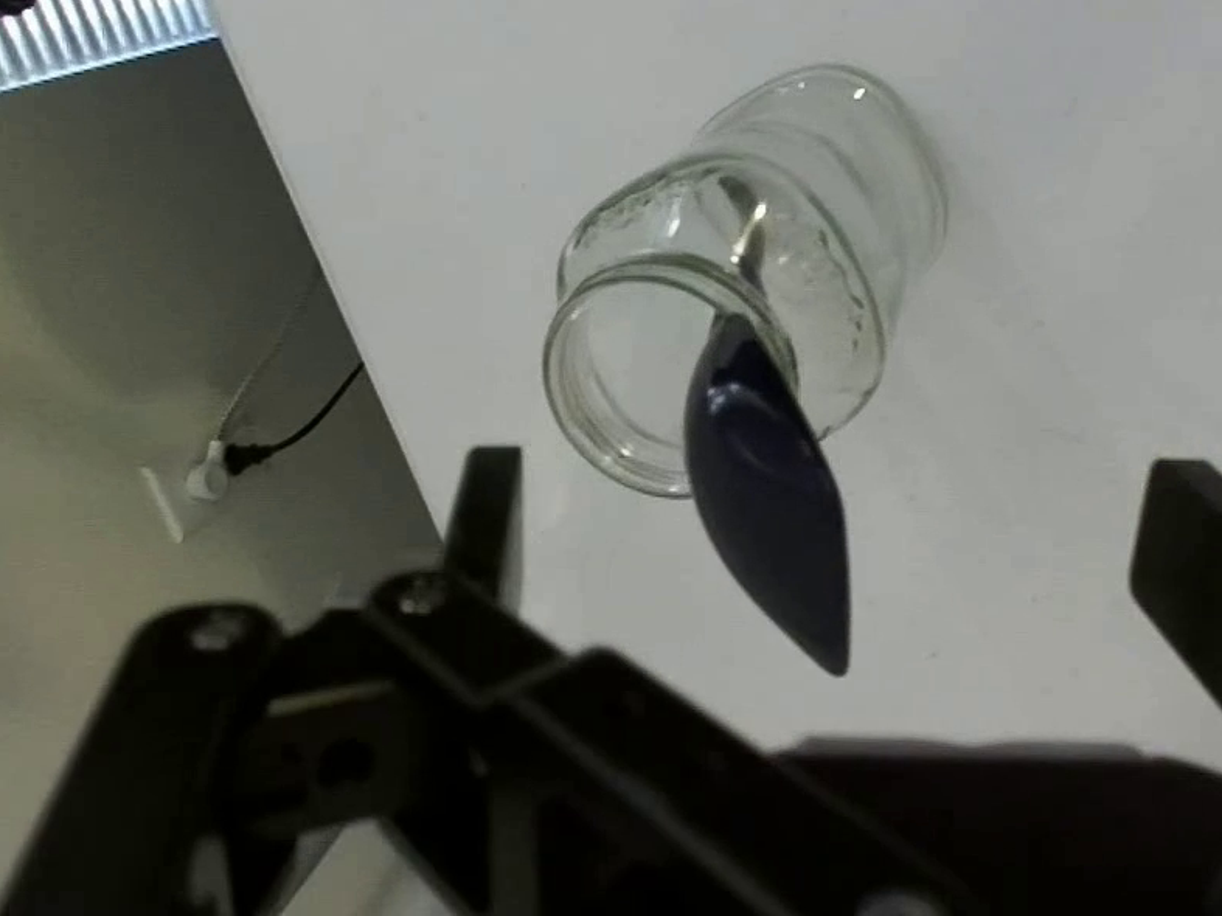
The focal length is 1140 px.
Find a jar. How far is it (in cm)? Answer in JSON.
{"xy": [778, 230], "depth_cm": 27.0}
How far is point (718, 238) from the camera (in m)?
0.266
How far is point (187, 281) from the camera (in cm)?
96.6
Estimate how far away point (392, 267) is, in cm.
50.3
